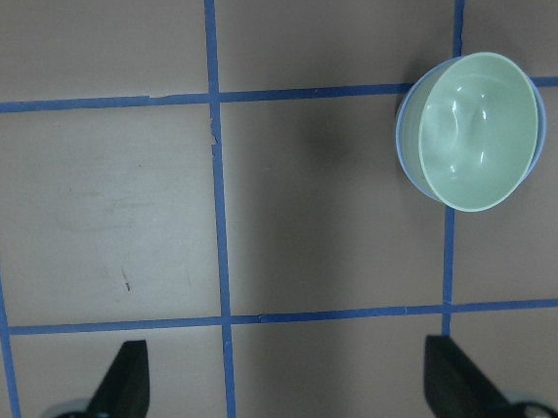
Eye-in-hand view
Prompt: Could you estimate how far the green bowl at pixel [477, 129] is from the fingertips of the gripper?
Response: 0.370 m.

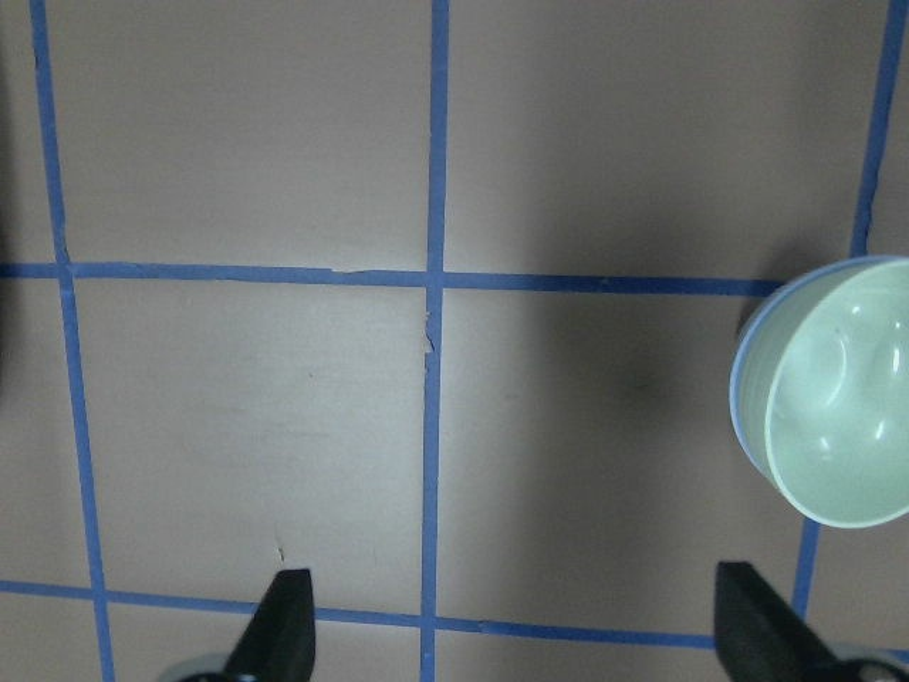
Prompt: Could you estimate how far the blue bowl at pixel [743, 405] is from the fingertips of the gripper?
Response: 0.216 m.

